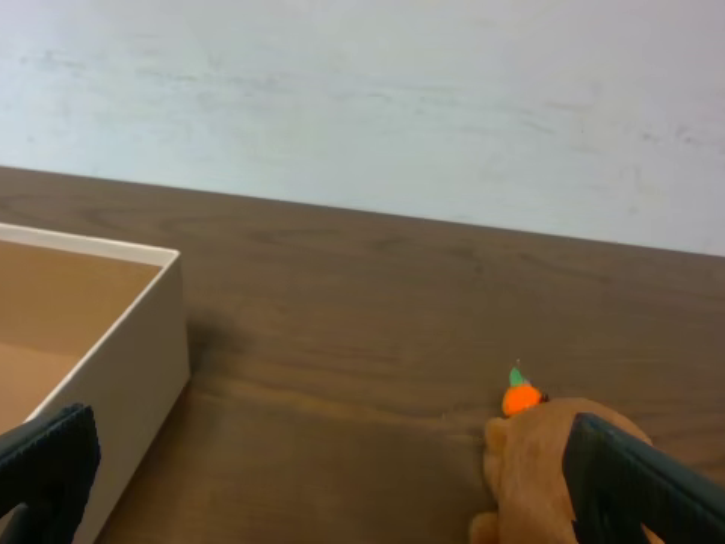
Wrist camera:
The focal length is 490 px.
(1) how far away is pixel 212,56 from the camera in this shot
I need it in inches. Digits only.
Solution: 20.8
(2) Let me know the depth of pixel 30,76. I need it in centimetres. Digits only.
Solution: 55.3
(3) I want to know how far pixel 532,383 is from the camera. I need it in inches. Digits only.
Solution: 14.9
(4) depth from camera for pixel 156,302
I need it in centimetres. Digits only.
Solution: 25.7
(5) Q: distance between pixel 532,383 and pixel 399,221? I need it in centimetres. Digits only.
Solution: 27.7
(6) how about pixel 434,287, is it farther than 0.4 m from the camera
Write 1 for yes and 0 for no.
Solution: 1
